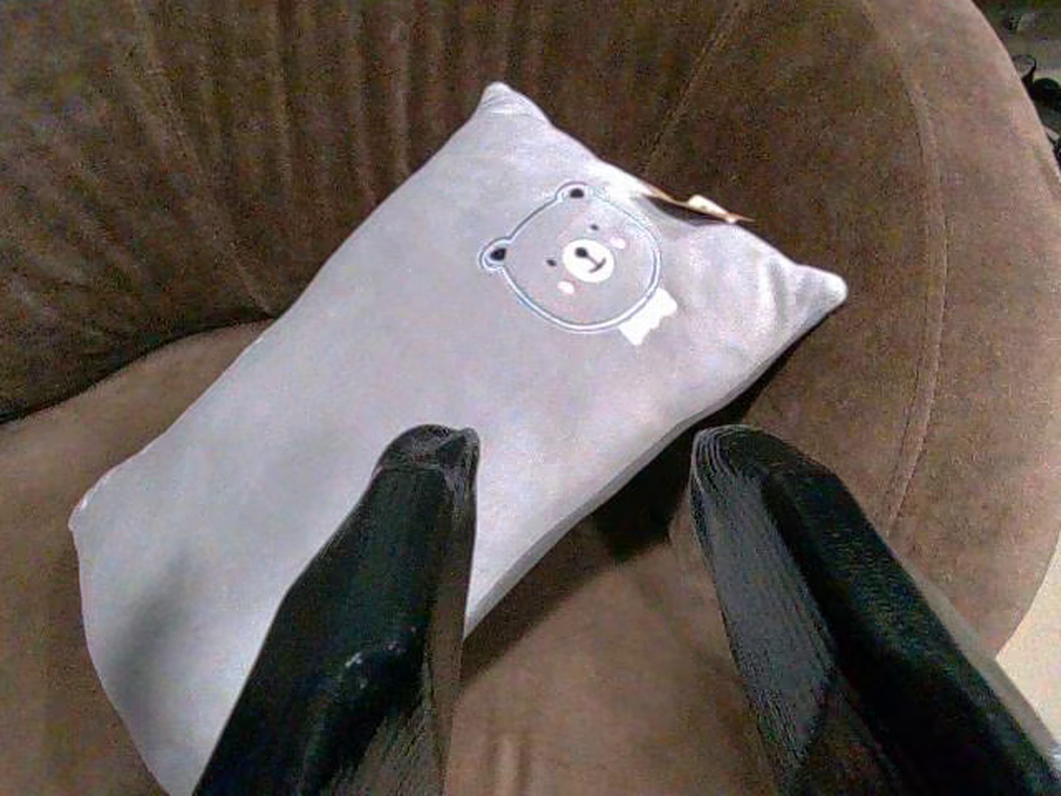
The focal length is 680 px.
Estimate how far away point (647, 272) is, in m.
0.34
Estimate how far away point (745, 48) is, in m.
0.40
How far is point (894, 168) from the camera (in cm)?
34.1
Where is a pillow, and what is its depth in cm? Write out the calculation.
Location: (524, 299)
Edge pixels: (110, 697), (658, 200)
Apparent span = √((658 - 110)² + (697 - 200)²) = 740 px
Actual span ≈ 39.2 cm
Distance = focal length × actual span / apparent span = 680 × 39.2 / 740 = 36.0 cm
